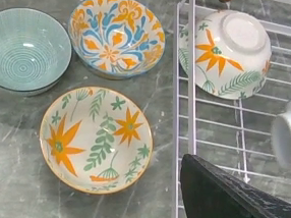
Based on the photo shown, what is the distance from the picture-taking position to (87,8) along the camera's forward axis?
1.643 feet

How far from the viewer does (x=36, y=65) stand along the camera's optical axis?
46.0 centimetres

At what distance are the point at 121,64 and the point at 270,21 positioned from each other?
0.263 m

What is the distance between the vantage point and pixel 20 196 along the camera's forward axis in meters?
0.419

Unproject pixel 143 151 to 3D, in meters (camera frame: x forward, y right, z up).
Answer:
(0.435, -0.003, -0.045)

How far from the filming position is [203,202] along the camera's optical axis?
0.125 meters

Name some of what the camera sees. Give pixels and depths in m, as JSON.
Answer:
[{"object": "orange-and-blue bowl", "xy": [117, 33], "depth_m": 0.537}, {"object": "teal bowl", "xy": [21, 50], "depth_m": 0.461}, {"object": "cream flowered bowl", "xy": [96, 140], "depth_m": 0.464}]

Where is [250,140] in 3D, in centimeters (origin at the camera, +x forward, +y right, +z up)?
(54.1, 13.1, -4.0)

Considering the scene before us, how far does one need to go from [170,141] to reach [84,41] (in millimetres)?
169

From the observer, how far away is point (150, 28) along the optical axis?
0.520m

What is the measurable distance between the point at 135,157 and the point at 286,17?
37.1 cm

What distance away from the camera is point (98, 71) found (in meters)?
0.479

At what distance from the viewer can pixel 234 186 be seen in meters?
0.112

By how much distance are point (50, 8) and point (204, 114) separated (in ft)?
0.830

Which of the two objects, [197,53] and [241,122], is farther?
[241,122]

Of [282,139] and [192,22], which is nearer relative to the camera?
[282,139]

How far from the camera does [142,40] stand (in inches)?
20.80

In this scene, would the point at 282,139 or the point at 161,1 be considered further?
the point at 161,1
